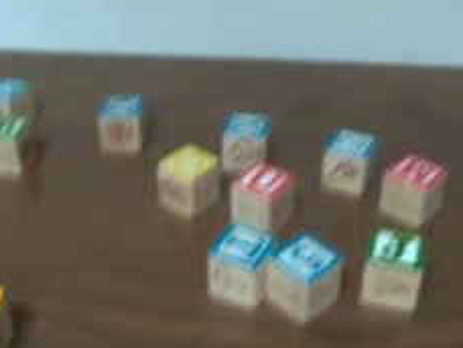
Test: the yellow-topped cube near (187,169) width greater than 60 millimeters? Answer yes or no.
No.

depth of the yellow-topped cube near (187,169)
The depth is 427 millimeters.

